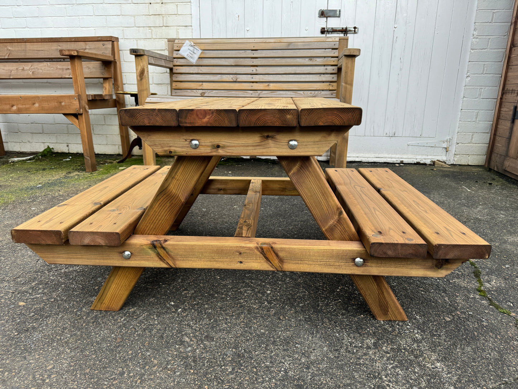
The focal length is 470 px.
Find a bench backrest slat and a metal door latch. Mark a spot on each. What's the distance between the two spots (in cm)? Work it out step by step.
Bench backrest slat: at (258, 67), depth ≈ 310.1 cm
Metal door latch: at (339, 30), depth ≈ 334.5 cm
Offset across the image ≈ 66.7 cm
Depth offset = 334.5 - 310.1 = 24.4 cm
Distance = sqrt(offset across the image^2 + depth offset^2) = sqrt(66.7^2 + 24.4^2) = 71.0 cm
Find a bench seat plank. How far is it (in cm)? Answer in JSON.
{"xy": [78, 208], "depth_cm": 150.5}
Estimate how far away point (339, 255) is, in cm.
133.3
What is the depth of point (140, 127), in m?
1.290
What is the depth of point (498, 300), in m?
1.557
